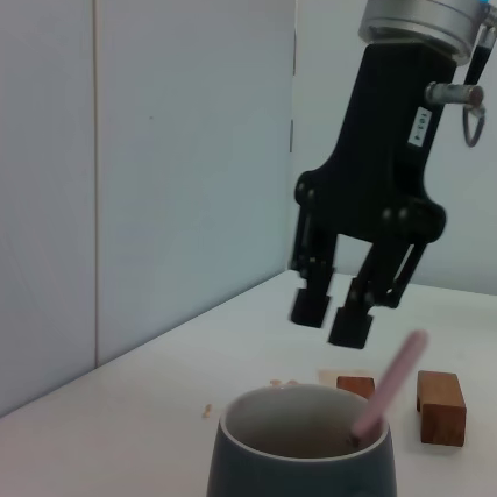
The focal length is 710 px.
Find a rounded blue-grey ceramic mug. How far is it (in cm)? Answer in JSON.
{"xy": [283, 444], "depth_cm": 35.4}
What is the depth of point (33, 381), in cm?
55.0
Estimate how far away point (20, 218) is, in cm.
52.1
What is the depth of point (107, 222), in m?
0.62
